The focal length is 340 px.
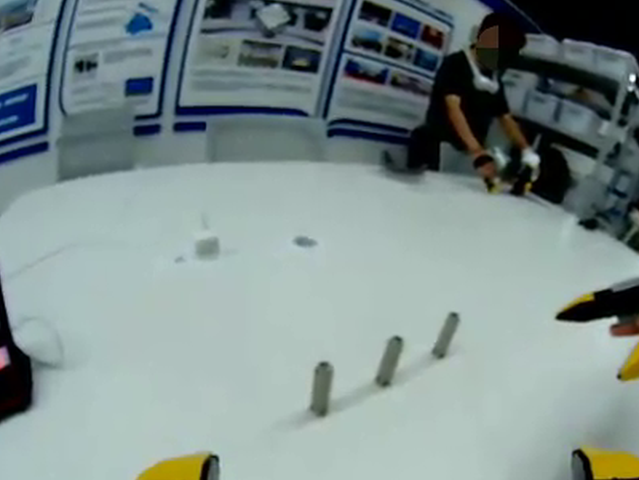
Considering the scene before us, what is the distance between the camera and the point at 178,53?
5.433 feet

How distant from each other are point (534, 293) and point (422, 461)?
44.8 centimetres

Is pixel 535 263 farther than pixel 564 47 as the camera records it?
No

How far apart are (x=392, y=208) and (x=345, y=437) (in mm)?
636

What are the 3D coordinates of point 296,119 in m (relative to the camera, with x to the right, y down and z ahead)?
(-0.091, -0.410, 1.105)

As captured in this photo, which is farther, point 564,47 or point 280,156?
point 564,47

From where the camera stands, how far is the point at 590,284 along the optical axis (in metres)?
0.623

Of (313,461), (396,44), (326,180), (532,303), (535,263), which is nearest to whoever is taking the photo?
(313,461)

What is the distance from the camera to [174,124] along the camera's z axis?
1862 mm

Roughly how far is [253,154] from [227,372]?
2.917ft

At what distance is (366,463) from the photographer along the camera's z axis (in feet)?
0.736

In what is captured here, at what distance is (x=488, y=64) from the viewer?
125.9 cm

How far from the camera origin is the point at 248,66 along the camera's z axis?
1.899 metres

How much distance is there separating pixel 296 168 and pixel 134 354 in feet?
2.701

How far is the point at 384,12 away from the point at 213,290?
2.431 meters

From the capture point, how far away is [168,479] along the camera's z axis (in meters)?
0.076

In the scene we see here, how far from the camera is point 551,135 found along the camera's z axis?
220.1 centimetres

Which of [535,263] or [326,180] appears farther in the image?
[326,180]

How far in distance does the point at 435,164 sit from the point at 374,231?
1.011m

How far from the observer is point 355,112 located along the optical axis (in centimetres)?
238.3

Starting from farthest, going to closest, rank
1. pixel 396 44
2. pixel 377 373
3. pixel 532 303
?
1. pixel 396 44
2. pixel 532 303
3. pixel 377 373

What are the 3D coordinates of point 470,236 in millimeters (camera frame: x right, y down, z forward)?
(354, -17, 748)

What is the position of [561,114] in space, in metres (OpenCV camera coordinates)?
(1.739, -1.060, 1.978)
